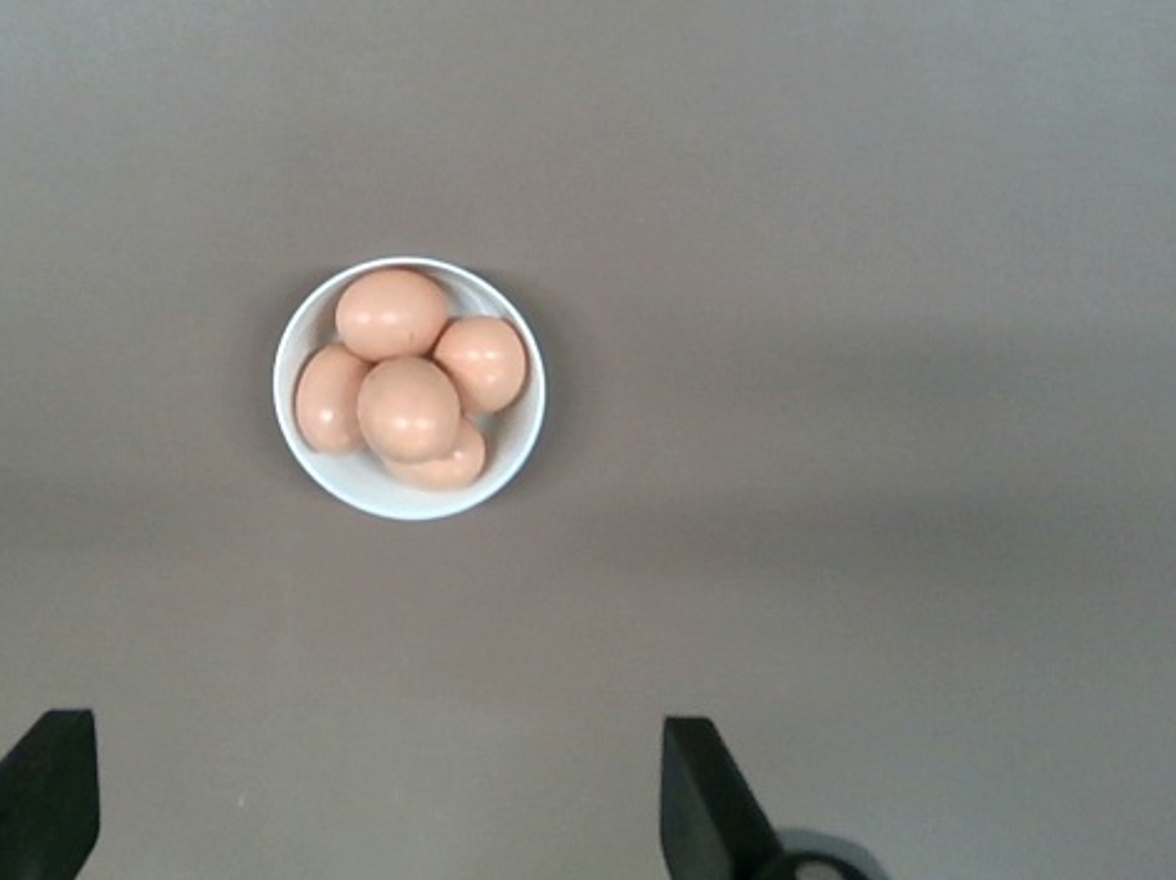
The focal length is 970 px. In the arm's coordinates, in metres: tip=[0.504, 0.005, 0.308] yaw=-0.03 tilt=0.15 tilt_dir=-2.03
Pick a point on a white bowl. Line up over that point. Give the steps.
White bowl: at (359, 481)
Spot straight below the gripper: (457, 376)
Gap right in the image: about -0.045 m
Gap up in the image: about -0.051 m
Image right, in the arm's axes = (cos(yaw), sin(yaw)) = (cos(-0.03), sin(-0.03)) = (1.000, -0.030)
Image up, in the arm's axes = (-sin(yaw), cos(yaw)) = (0.030, 1.000)
Move = gap right * image right + gap up * image up = -0.045 * (1.000, -0.030) + (-0.051) * (0.030, 1.000) = (-0.047, -0.050) m
New position = tip + move = (0.504, 0.005) + (-0.047, -0.050) = (0.457, -0.045) m
Distance to move = sqrt((-0.047)^2 + (-0.050)^2) = 0.069 m
Lined up before moving (within 0.02 m)? 0.069 >= 0.02, so no
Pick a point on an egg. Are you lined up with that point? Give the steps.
Egg: at (408, 408)
Spot straight below the gripper: (457, 376)
Gap right in the image: about -0.019 m
Gap up in the image: about -0.009 m
Image right, in the arm's axes = (cos(yaw), sin(yaw)) = (cos(-0.03), sin(-0.03)) = (1.000, -0.030)
Image up, in the arm's axes = (-sin(yaw), cos(yaw)) = (0.030, 1.000)
Move = gap right * image right + gap up * image up = -0.019 * (1.000, -0.030) + (-0.009) * (0.030, 1.000) = (-0.019, -0.008) m
New position = tip + move = (0.504, 0.005) + (-0.019, -0.008) = (0.485, -0.003) m
Distance to move = sqrt((-0.019)^2 + (-0.008)^2) = 0.021 m
Lined up (within 0.02 m)? 0.021 >= 0.02, so no
